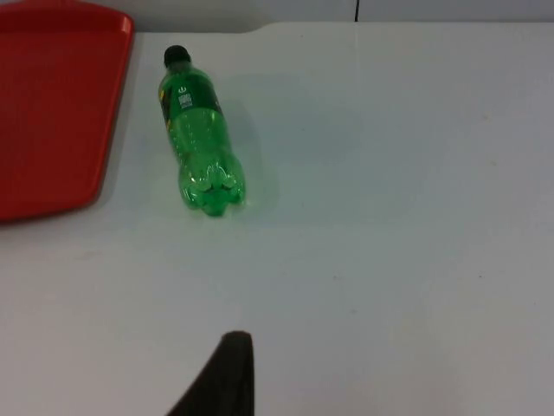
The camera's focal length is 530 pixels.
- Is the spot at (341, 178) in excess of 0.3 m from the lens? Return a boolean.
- True
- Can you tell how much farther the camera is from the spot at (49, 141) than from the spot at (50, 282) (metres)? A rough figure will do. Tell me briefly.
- Approximately 0.11 m.
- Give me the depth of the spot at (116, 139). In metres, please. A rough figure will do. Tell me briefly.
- It's about 0.58 m away.
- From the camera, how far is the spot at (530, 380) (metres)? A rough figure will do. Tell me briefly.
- Roughly 0.40 m from the viewpoint.
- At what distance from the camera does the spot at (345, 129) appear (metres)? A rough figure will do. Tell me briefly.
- About 0.58 m from the camera.
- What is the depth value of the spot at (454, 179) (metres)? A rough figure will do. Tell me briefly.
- It's about 0.53 m away.
